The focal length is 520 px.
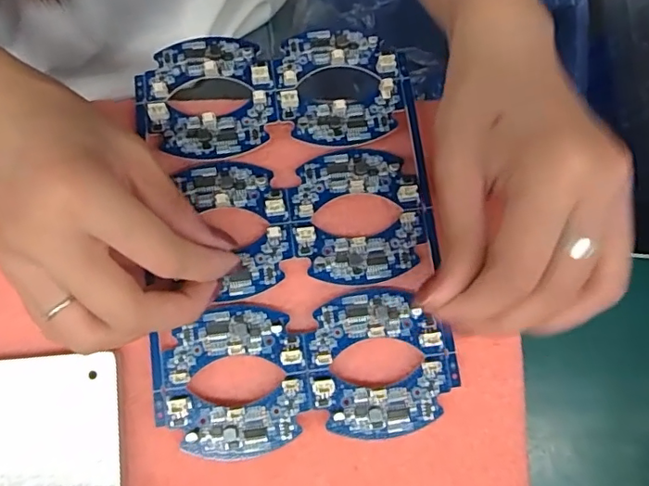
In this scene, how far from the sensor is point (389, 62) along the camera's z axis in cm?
26.6

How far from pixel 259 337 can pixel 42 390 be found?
9.9 centimetres

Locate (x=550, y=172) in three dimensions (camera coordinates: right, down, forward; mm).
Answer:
(74, -23, 171)

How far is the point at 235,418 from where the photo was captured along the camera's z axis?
0.768 feet

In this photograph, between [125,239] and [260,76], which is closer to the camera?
[125,239]

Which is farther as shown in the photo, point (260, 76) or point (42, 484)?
point (260, 76)

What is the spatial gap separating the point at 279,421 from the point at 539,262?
0.132 m

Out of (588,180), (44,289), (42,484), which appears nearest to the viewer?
(588,180)

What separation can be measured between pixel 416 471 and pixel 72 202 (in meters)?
0.188

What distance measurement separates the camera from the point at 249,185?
25.4 cm

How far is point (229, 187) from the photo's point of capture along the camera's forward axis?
9.95 inches

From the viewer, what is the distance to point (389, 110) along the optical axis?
26.6cm

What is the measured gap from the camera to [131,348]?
0.243 meters

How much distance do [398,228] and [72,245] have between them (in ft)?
0.466

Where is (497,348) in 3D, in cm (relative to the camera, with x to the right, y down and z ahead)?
(8.3, 5.1, 25.2)

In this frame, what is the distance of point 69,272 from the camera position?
190 millimetres

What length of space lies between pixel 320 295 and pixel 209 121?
10.1cm

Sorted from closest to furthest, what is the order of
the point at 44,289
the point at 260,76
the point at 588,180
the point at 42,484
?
the point at 588,180 < the point at 44,289 < the point at 42,484 < the point at 260,76

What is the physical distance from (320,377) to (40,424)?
0.126 m

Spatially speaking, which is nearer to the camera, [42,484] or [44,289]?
[44,289]

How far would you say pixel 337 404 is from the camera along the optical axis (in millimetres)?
238

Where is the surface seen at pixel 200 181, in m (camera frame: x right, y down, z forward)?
(-0.060, -0.030, 0.253)

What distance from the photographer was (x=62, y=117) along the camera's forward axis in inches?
7.89
